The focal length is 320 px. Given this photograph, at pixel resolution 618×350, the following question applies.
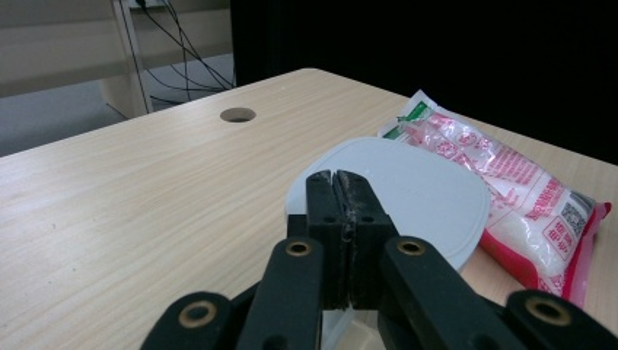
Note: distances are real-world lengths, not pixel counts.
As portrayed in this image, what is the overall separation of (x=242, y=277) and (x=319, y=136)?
225mm

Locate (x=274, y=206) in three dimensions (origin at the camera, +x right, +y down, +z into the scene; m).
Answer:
(-0.031, 0.028, 0.290)

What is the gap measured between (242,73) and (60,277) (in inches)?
53.53

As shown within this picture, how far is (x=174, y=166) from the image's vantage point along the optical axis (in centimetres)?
33.0

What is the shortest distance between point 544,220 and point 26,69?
5.472ft

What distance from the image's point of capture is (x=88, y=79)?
1.361m

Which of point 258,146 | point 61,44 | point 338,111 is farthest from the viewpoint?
point 61,44

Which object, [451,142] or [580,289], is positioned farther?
[451,142]

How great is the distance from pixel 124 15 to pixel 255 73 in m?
0.578

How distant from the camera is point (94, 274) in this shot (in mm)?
219

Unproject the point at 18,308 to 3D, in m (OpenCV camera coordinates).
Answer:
(-0.181, 0.083, 0.196)

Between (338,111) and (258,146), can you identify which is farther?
(338,111)

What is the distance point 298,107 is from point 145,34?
1.275m

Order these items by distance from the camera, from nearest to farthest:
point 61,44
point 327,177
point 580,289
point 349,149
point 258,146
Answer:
1. point 327,177
2. point 349,149
3. point 580,289
4. point 258,146
5. point 61,44

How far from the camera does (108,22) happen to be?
1.296 metres

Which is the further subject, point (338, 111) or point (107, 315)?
point (338, 111)

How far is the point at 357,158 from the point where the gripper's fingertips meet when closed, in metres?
0.041

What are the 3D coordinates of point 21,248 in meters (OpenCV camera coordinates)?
(-0.214, 0.054, 0.233)

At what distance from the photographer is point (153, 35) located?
1.420 m

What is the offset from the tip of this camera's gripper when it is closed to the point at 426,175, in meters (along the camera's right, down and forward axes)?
(0.041, -0.007, 0.022)

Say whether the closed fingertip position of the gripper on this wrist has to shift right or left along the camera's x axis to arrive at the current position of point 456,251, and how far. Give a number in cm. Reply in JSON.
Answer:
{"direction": "right", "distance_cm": 3.5}

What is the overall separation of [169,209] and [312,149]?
0.565 ft

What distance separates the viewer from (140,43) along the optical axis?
4.606 ft

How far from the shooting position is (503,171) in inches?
11.08

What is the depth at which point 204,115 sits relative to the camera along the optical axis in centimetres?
43.2

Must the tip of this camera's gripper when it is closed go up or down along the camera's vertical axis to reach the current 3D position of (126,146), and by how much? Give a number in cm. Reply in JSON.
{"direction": "up", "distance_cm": 4.0}

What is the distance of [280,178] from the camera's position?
32.4cm
